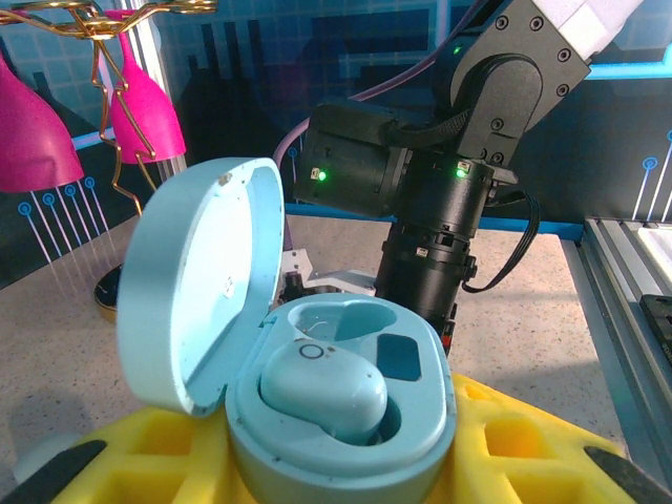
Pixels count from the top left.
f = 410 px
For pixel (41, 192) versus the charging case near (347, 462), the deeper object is pixel (41, 192).
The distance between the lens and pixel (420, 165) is 0.261 m.
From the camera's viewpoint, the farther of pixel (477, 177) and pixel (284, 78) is pixel (284, 78).
